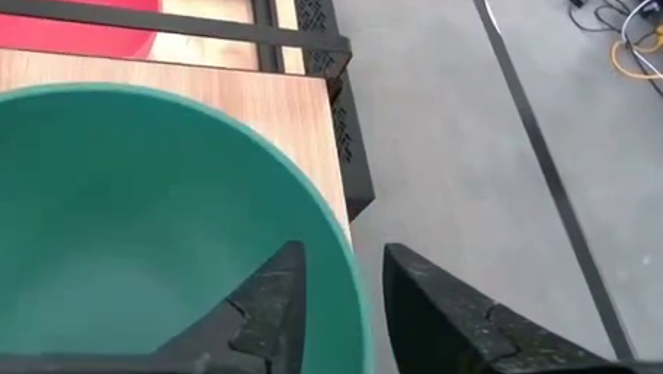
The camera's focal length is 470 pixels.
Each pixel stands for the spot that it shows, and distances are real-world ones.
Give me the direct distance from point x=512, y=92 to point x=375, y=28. ~0.64 metres.
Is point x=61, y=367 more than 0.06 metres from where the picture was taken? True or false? False.
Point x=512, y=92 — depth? ~2.01 metres.
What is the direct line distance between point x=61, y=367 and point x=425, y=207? ~1.55 metres.
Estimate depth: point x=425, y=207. ~1.55 metres.
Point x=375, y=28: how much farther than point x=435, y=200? ~0.30 metres.
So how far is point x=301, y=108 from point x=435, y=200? ~1.36 metres.
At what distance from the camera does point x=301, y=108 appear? ~0.27 metres.
